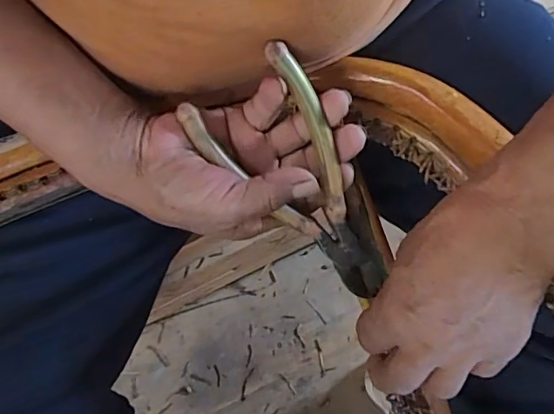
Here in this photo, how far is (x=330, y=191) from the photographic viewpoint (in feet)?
0.992

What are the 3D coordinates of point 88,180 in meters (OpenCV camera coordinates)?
(-0.109, -0.015, 0.285)

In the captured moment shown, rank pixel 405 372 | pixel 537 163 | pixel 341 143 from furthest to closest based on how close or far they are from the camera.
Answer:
pixel 341 143 → pixel 405 372 → pixel 537 163

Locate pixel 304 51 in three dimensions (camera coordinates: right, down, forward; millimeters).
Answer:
(16, -91, 288)

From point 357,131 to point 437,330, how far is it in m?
0.121

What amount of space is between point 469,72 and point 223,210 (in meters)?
0.177

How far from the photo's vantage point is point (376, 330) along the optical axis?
0.264 metres

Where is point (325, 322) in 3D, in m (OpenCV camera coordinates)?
(0.068, 0.162, 0.690)

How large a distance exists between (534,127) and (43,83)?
0.829ft

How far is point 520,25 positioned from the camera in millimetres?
309

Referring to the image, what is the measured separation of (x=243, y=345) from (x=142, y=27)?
0.512 m

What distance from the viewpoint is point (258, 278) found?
2.320 ft

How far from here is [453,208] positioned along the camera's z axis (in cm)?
23.6

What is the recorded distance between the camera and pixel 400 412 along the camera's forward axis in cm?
33.4

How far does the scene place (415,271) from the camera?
243 millimetres

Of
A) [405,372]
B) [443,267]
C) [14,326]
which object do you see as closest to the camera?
[443,267]

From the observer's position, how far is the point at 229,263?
595 mm

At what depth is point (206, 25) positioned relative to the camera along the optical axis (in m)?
0.254

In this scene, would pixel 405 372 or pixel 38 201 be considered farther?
pixel 38 201

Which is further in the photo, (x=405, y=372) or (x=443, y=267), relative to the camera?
(x=405, y=372)

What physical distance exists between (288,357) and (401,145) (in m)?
0.433

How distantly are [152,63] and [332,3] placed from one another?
0.348 ft

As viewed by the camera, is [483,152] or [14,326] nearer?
[483,152]
